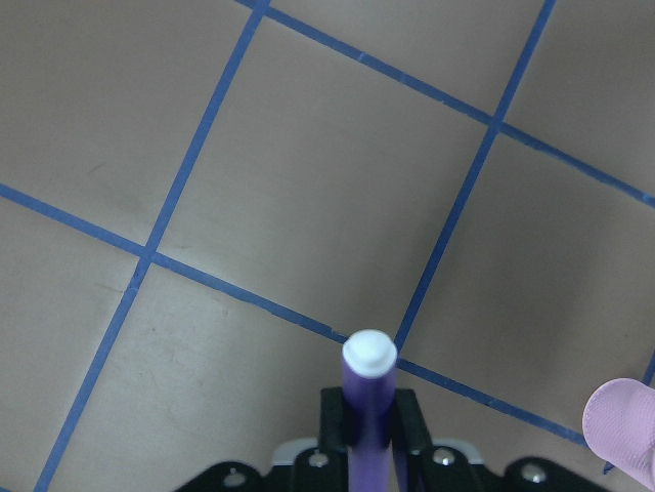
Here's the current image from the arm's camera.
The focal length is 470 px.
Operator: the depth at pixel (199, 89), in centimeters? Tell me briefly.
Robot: Around 42.2 centimeters.
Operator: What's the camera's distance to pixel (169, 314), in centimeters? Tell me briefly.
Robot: 42.2 centimeters.
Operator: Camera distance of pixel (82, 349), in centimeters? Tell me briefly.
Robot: 41.5 centimeters from the camera.
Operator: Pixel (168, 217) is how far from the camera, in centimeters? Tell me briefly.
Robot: About 42.1 centimeters.
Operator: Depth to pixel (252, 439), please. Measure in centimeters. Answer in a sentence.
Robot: Pixel (252, 439) sits about 42.9 centimeters away.
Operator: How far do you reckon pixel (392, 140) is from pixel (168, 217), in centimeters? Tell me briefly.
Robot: Around 21.4 centimeters.
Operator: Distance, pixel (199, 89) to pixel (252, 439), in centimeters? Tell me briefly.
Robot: Roughly 31.7 centimeters.
